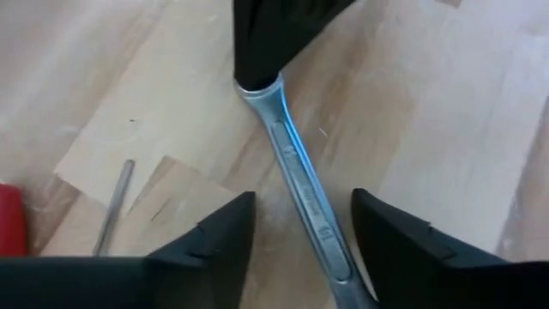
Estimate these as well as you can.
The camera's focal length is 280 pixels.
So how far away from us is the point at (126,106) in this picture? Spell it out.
twelve centimetres
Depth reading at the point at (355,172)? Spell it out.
ten centimetres
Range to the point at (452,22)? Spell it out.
eleven centimetres
